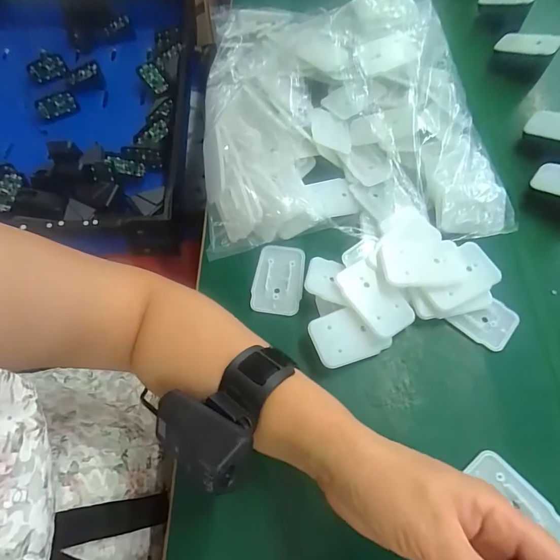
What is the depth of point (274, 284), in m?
0.345
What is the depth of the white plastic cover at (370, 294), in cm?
31.8
